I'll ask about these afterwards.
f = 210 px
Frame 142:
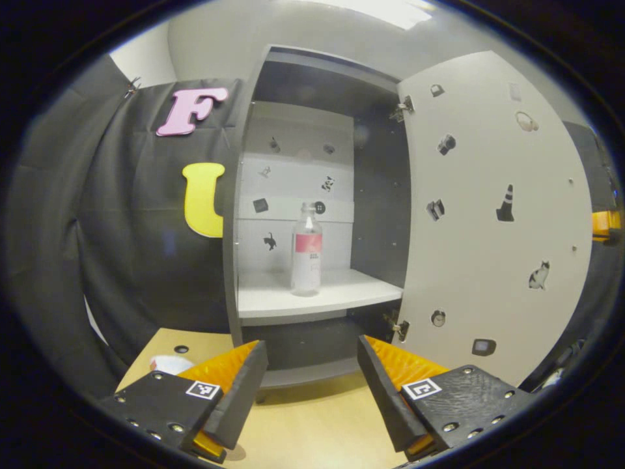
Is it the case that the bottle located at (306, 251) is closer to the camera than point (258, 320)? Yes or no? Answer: yes
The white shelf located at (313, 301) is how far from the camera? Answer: about 38.6 centimeters
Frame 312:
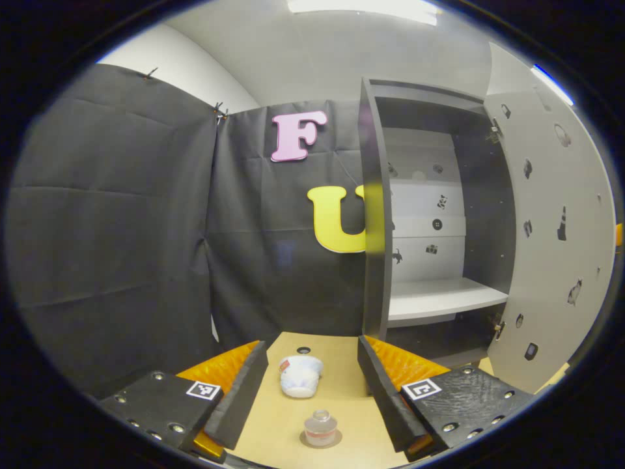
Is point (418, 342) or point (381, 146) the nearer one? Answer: point (381, 146)
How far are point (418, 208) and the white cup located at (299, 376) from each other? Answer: about 72.3 centimeters
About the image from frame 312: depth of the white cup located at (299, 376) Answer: about 46.5 centimeters
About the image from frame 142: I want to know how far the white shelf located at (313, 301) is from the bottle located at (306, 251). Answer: about 11.4 centimeters
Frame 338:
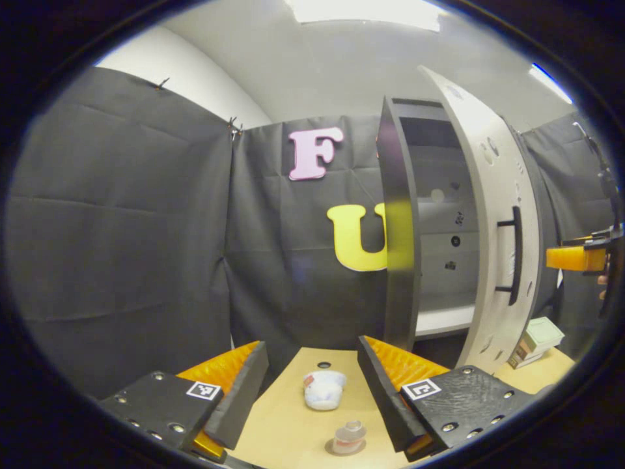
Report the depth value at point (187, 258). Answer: about 75.2 centimeters
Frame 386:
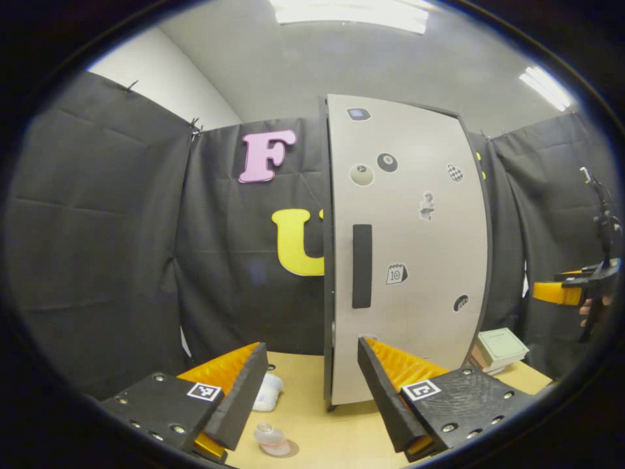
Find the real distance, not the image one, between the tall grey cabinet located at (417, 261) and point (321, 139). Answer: about 34.7 centimeters
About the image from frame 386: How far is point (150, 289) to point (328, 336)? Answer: about 79.4 centimeters
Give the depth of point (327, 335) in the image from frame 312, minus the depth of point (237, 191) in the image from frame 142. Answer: 57.1 centimeters
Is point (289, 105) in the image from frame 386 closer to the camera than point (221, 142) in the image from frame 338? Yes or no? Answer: no
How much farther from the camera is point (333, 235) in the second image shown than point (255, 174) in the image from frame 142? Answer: 26.7 centimeters
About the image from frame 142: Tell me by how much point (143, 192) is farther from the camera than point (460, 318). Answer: about 33.2 centimeters
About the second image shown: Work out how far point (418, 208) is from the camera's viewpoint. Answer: about 66.0 centimeters
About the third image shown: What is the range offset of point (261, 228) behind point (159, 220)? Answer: about 32.0 centimeters
